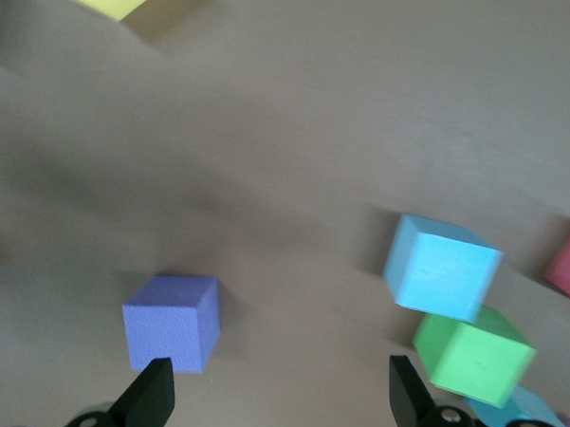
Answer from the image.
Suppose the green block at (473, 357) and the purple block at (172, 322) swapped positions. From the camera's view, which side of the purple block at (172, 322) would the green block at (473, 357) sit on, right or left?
Left.

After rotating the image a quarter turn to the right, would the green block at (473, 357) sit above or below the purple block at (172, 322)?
Below.

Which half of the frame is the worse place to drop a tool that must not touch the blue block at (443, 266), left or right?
Right.

